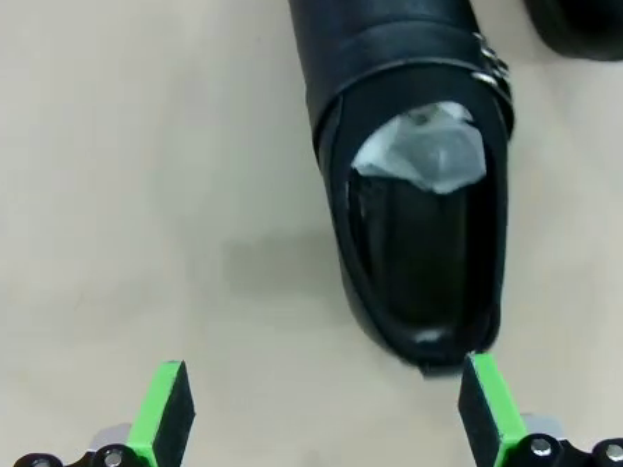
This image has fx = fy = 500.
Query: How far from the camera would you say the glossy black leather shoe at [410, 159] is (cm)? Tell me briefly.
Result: Estimated at 17.6 cm.
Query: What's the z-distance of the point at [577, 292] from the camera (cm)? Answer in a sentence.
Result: Its depth is about 28.1 cm.
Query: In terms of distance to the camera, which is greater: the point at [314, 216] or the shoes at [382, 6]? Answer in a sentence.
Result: The point at [314, 216] is the more distant one.
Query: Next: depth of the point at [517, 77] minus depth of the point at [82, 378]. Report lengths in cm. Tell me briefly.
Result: Estimated -3.8 cm.
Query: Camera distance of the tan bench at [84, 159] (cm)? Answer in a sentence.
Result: I'd estimate 25.9 cm.
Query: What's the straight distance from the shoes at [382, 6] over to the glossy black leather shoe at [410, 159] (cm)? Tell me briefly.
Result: About 6.0 cm apart.
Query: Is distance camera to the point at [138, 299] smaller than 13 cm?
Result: no
